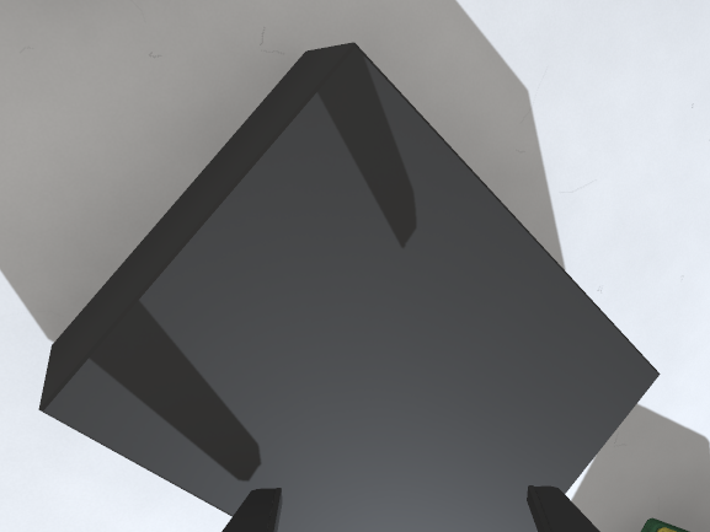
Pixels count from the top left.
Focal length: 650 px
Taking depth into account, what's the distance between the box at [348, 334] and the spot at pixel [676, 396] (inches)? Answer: 7.3 in
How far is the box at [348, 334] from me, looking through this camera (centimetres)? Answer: 16.9 cm
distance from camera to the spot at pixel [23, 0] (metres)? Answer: 0.161 m
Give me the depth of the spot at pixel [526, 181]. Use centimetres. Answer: 22.6 cm
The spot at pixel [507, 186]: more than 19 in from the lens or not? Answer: No
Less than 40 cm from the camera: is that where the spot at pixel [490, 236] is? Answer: Yes
